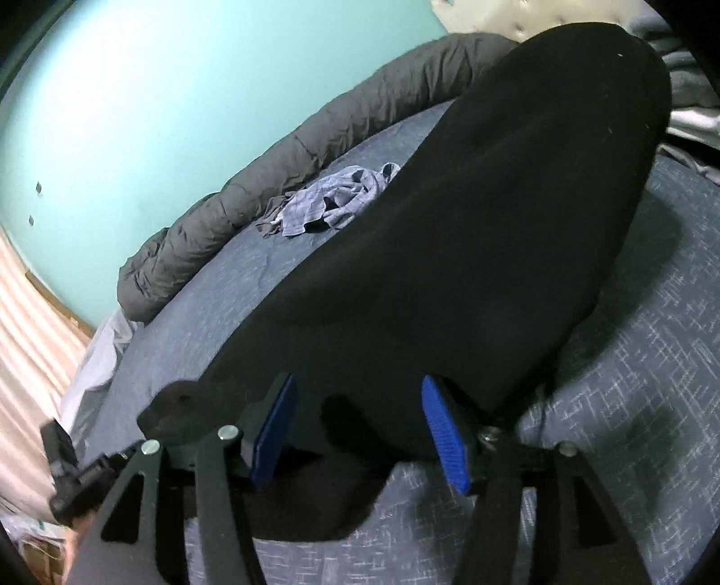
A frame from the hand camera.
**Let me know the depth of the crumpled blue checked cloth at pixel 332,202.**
386 millimeters

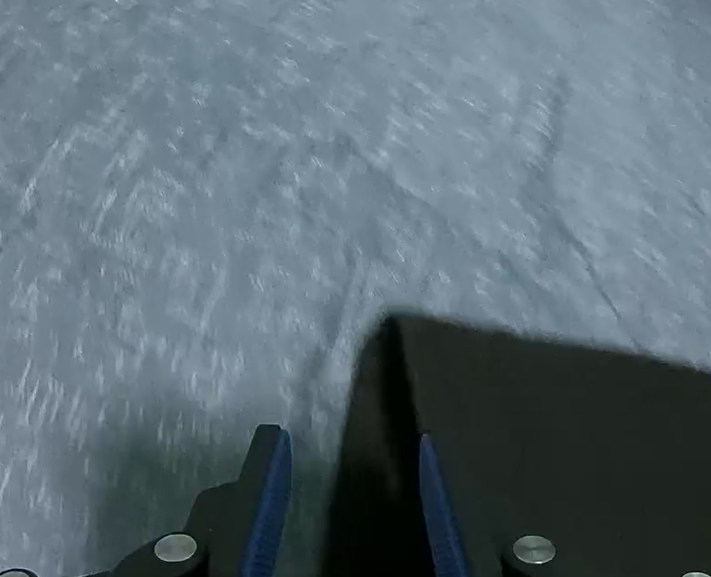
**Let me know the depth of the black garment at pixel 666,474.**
197 millimeters

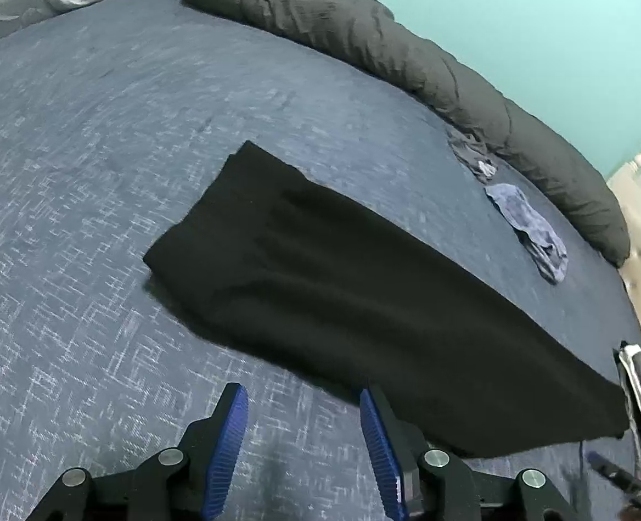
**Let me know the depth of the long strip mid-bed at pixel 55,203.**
227 millimeters

